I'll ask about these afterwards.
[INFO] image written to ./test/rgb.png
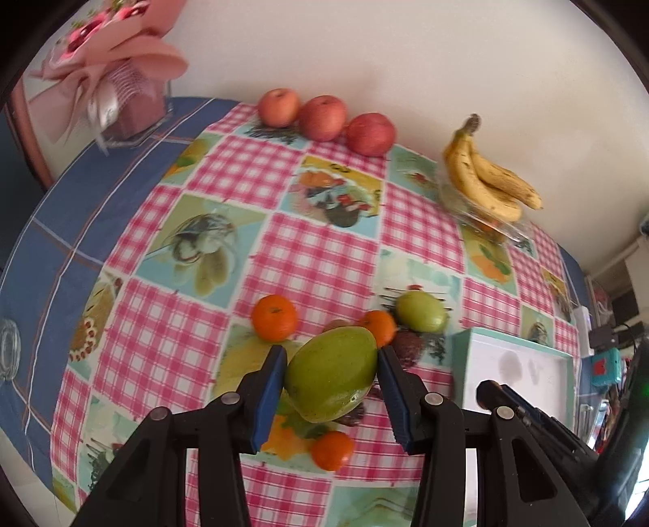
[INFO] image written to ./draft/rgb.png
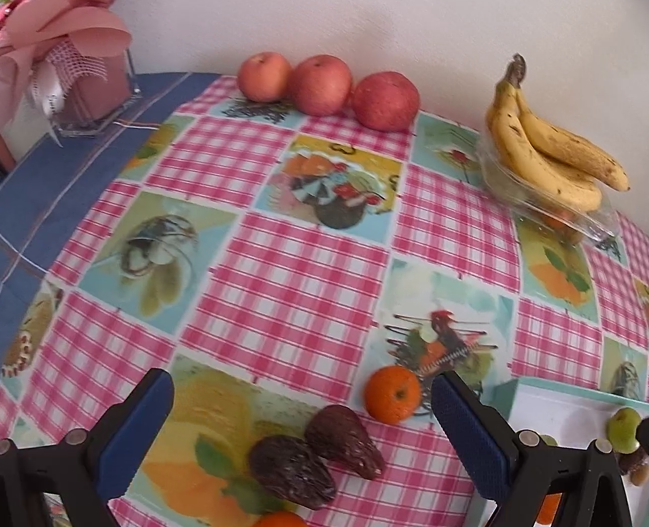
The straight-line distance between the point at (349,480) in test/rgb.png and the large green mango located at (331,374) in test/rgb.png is 156 mm.
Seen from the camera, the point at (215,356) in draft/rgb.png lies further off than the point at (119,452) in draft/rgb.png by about 136 mm.
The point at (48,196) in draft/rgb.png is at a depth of 259 mm.
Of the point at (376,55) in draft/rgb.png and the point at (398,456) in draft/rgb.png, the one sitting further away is the point at (376,55) in draft/rgb.png.
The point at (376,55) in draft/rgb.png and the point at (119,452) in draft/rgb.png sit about 444 mm from each other.
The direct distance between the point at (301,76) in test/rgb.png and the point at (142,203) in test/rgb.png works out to 327 mm.
